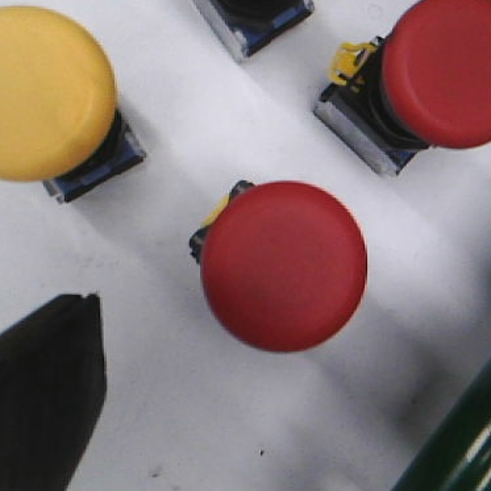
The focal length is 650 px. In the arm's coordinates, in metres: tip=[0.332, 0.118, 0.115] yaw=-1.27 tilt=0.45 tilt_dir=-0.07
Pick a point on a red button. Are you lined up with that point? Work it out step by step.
Red button: at (283, 257)
Going straight down, the gripper lands at: (286, 341)
Offset right in the image ≈ -0.001 m
Offset up in the image ≈ 0.019 m
Image right, in the arm's axes = (cos(yaw), sin(yaw)) = (cos(-1.27), sin(-1.27)) = (0.296, -0.955)
Image up, in the arm's axes = (-sin(yaw), cos(yaw)) = (0.955, 0.296)
Move = offset right × image right + offset up × image up = -0.001 × (0.296, -0.955) + 0.019 × (0.955, 0.296) = (0.018, 0.007) m
Target = tip + move = (0.332, 0.118) + (0.018, 0.007) = (0.350, 0.125) m
Distance to move = √(0.018² + 0.007²) = 0.019 m
Lined up (within 0.02 m)? 0.019 < 0.02, so yes
